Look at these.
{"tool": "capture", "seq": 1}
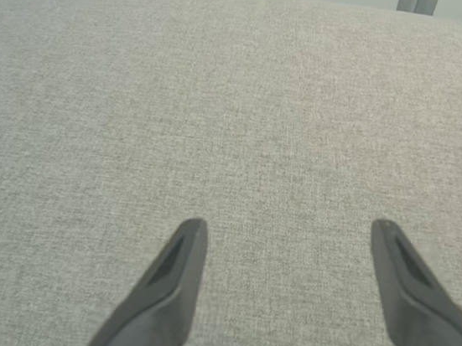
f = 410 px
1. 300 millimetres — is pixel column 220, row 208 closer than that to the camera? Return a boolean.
True
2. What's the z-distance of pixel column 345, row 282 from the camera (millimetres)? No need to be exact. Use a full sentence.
Looking through the camera, pixel column 345, row 282 is about 166 millimetres away.
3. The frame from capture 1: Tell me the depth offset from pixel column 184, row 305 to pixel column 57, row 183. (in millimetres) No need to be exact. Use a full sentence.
Taking pixel column 184, row 305 as the reference, pixel column 57, row 183 is farther away by 121 millimetres.
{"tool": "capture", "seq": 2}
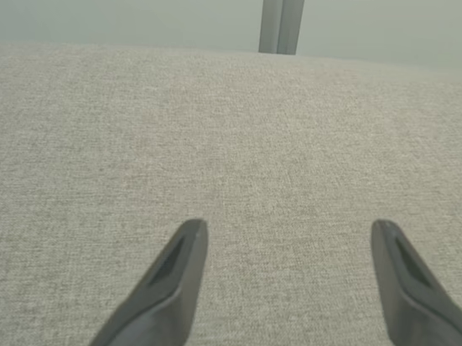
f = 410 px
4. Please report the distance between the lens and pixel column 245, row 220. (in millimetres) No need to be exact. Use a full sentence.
Seen from the camera, pixel column 245, row 220 lies at a depth of 201 millimetres.
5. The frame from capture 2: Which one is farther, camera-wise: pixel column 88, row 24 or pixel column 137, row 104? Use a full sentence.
Ranking pixel column 88, row 24 and pixel column 137, row 104 by depth, the farther comes out as pixel column 88, row 24.
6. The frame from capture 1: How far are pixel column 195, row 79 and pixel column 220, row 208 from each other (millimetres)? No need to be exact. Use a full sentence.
The Euclidean distance from pixel column 195, row 79 to pixel column 220, row 208 measures 113 millimetres.
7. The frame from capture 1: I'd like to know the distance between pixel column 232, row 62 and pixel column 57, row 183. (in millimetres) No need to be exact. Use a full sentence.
The 3D distance between pixel column 232, row 62 and pixel column 57, row 183 comes to 145 millimetres.
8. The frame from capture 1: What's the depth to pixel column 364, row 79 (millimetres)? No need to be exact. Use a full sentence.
The distance from the camera to pixel column 364, row 79 is 278 millimetres.
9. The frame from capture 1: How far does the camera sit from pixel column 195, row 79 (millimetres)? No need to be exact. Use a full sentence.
The z-distance from the camera to pixel column 195, row 79 is 273 millimetres.
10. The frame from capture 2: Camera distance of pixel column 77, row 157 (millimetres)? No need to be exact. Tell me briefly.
Pixel column 77, row 157 is at a depth of 234 millimetres.
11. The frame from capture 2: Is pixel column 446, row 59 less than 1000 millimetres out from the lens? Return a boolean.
True
